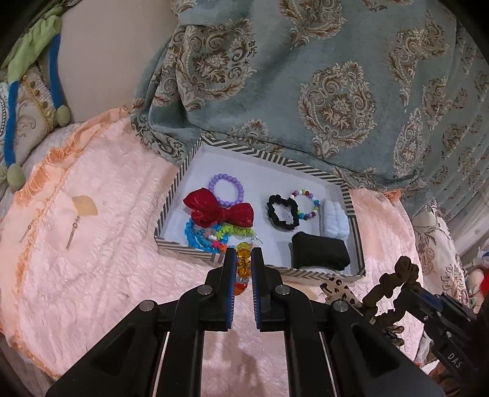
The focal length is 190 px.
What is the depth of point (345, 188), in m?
0.371
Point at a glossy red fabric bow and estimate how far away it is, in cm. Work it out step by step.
Position in the image: (207, 213)
Endpoints: (183, 200), (252, 224)
Span in pixels = √((252 - 183)² + (224 - 200)²) = 73 px
True span ≈ 11.0 cm
Distance from the camera = focal length · true span / span in pixels = 190 · 11.0 / 73 = 28.6 cm
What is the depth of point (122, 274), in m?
0.187
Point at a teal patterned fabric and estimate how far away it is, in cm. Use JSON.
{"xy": [370, 92], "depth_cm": 31.7}
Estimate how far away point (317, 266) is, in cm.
27.1
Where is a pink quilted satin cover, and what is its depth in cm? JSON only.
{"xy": [104, 279], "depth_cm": 17.7}
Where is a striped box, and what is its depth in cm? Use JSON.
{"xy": [301, 276], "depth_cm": 24.8}
